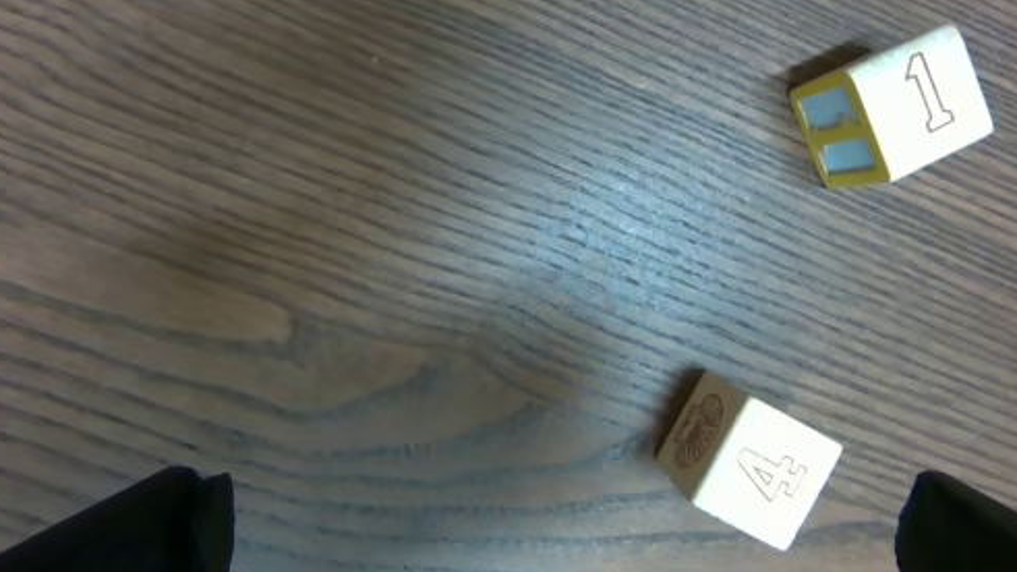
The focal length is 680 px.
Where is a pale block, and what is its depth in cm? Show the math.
Position in the image: (746, 459)
Edge pixels: (676, 425), (814, 500)
Span in pixels = sqrt((814 - 676)**2 + (500 - 425)**2) = 157 px
True span ~ 3.8 cm
Distance from the camera = focal length * true span / span in pixels = 680 * 3.8 / 157 = 16.5 cm
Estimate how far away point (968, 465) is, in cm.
20.5
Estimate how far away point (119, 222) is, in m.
0.167
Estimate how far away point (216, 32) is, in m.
0.167
